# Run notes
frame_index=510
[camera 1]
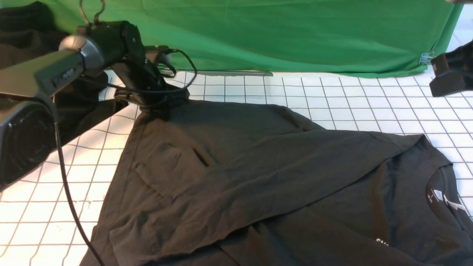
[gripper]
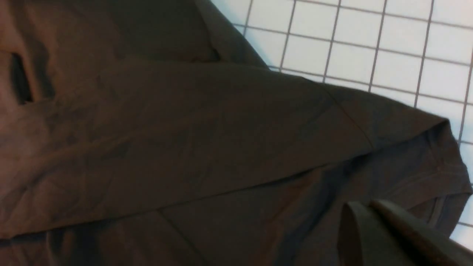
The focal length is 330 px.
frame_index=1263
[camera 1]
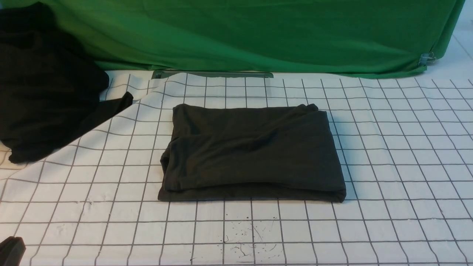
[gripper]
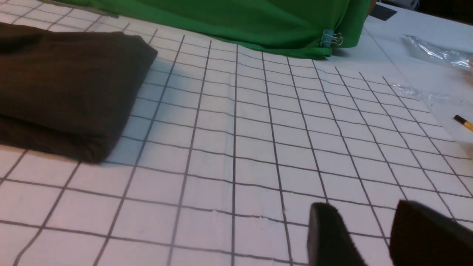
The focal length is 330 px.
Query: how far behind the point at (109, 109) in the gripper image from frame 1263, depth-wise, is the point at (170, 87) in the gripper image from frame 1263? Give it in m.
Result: 0.114
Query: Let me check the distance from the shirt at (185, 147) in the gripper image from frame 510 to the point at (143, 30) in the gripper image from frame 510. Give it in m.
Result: 0.139
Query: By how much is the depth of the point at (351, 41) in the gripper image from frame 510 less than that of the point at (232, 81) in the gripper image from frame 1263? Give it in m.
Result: 0.126
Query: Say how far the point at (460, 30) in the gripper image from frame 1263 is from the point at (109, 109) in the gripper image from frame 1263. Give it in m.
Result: 1.094
